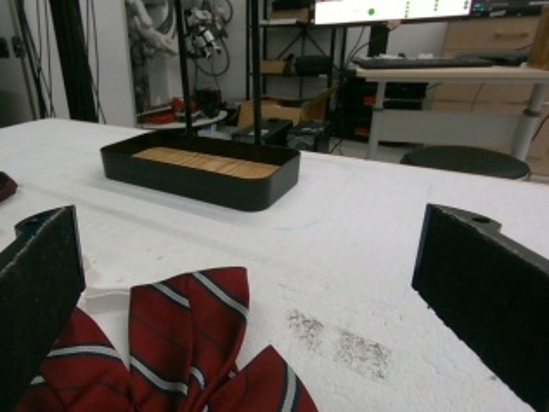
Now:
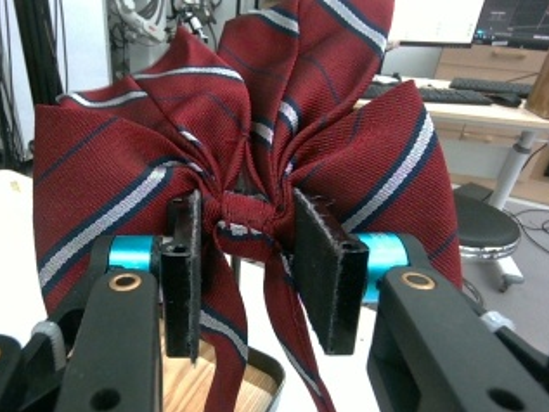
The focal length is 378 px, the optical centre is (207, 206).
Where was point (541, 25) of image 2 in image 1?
out of view
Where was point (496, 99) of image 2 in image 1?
[497, 61]
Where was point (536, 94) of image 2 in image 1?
[535, 50]
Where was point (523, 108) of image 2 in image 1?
[525, 66]
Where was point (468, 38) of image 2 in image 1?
[466, 11]
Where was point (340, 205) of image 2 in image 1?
out of view
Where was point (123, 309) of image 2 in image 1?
on the gripper
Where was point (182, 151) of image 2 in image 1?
out of view
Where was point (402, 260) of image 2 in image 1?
out of view
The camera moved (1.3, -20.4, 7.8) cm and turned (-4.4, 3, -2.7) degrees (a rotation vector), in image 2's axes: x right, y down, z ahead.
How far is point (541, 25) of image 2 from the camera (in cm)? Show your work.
Match in image 1: out of view, so can't triangulate
Estimated depth ≈ 126.4 cm
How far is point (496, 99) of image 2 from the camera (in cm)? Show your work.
Match in image 1: (497, 61)
Lens distortion: small
Corrected for the turn = (497, 61) rotated by (4.4, -3, 2.7) degrees = (482, 47)
Parallax in y = 47 - 99 = -52 px
Pixels from centre = 47 - 206 = -159 px
Depth = (focal length · move down - pixels from centre · move ahead) / parallax = (378 · (-20.4) - (-159) · 7.8) / (-52) = (-7711.2 - (-1240.2)) / (-52) = -6471 / (-52) = 124.4 cm
